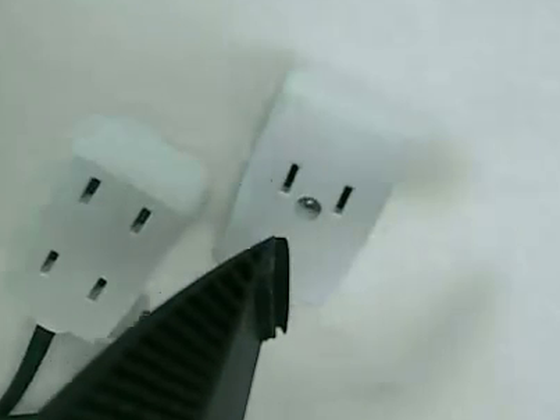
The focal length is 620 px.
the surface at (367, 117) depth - 135 millimeters
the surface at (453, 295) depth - 162 millimeters
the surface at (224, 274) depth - 117 millimeters
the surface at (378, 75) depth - 141 millimeters
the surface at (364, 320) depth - 167 millimeters
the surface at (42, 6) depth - 144 millimeters
